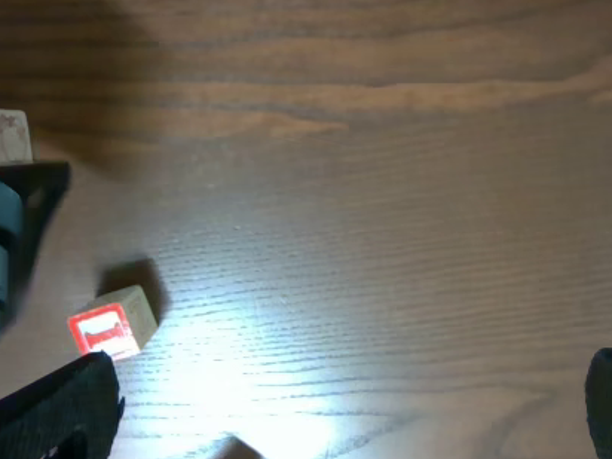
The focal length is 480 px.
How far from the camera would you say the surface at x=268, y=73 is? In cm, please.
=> 26.0 centimetres.
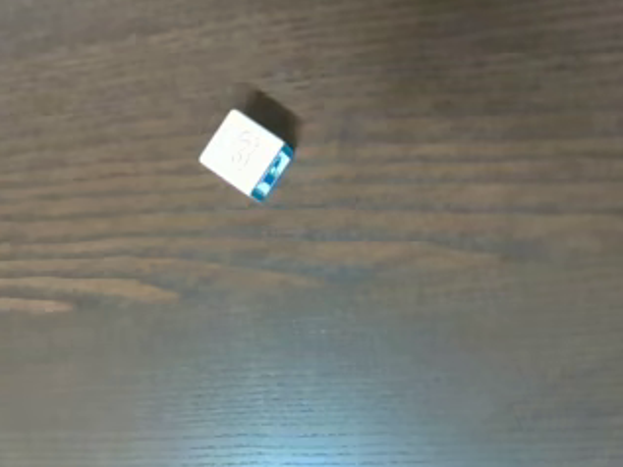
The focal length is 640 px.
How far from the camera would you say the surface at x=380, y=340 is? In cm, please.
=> 31.4 centimetres.
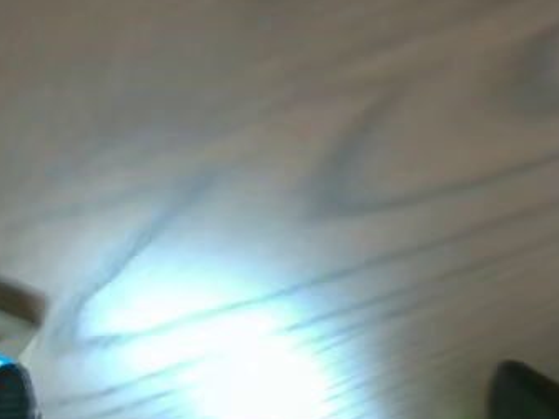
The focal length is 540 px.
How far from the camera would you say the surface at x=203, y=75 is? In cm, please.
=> 22.1 centimetres.
